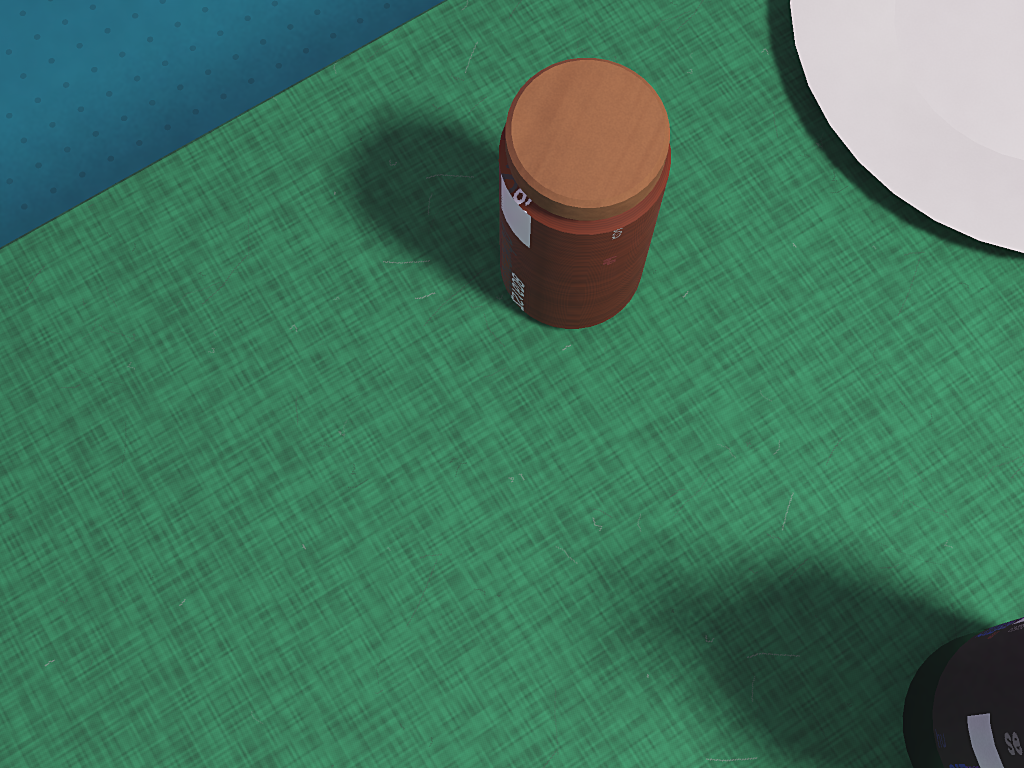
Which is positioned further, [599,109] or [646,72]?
[646,72]

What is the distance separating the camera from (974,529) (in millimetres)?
567

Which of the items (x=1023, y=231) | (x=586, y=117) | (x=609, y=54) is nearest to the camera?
(x=586, y=117)

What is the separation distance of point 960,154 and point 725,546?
20.2cm

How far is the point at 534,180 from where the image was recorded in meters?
0.47

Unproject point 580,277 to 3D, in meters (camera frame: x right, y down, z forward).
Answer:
(0.026, -0.040, 0.523)

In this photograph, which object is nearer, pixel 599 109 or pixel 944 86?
pixel 599 109

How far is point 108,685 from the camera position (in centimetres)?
54.9

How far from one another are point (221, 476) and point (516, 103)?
0.21 metres

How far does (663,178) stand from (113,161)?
1.20 m

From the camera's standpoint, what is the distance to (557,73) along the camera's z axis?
1.563 feet

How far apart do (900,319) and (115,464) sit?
33.5cm

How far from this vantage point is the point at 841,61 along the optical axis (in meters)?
0.61

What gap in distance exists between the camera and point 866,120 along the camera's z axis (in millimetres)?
601

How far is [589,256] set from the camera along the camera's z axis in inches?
19.77

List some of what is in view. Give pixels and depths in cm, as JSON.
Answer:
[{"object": "jar", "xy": [580, 190], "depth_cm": 46.5}]

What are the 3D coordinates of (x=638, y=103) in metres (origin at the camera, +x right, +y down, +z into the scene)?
(0.043, -0.096, 0.474)

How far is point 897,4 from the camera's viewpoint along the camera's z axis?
24.73 inches
